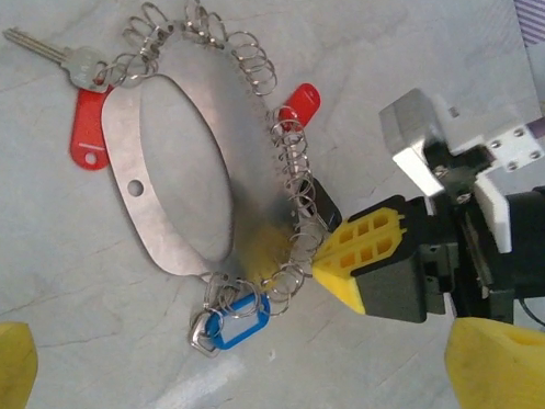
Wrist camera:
> With pixel columns counted from the left edge, is the red-tagged key at (87,148)'s column minus the centre column negative or positive?
1: positive 2: negative
2
> If image x increased to the left instead, would the x of the red-tagged key at (87,148) minus the x of the blue tag at (236,329) be positive or negative?
1: positive 2: negative
1
> In top-left-origin pixel coordinates, would checking whether the y of the blue tag at (236,329) is below the y of the red-tagged key at (87,148) numerically return true?
1: yes 2: no
2
